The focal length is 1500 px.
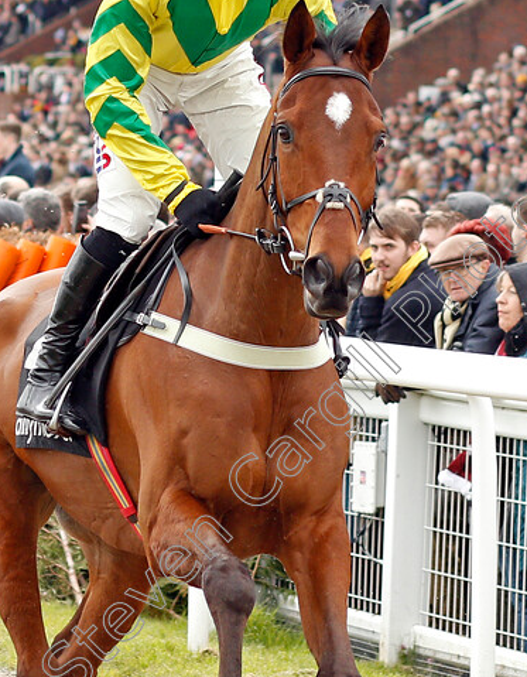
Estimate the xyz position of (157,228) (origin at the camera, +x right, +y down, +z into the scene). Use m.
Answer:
(-0.28, -0.29, 3.95)

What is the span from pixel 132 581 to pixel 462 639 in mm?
1254

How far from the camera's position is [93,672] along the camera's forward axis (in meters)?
4.13

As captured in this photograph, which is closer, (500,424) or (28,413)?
(28,413)

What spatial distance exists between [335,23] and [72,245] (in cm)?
300

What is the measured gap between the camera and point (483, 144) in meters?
16.5

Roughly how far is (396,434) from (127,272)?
1.61 meters

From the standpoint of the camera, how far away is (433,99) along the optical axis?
19.4 metres

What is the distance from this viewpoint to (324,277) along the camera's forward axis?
2911mm

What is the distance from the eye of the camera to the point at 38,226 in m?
7.33

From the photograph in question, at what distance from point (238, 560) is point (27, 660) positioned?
125 cm

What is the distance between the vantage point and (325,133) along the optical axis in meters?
3.09

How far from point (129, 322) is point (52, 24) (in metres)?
30.0

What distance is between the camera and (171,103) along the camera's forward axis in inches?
157

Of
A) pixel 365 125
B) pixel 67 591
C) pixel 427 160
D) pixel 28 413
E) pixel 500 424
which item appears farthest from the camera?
pixel 427 160

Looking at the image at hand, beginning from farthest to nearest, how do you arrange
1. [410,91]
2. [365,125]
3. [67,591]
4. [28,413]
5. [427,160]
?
[410,91]
[427,160]
[67,591]
[28,413]
[365,125]

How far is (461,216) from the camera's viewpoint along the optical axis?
22.5 ft

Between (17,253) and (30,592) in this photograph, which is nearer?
(30,592)

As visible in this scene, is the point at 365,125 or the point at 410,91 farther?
the point at 410,91

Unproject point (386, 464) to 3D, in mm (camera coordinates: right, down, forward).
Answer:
(427, 437, 5230)

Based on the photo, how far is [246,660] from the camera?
5274mm

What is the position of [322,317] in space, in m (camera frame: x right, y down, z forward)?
(0.12, -0.04, 2.97)

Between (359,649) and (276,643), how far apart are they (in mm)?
336
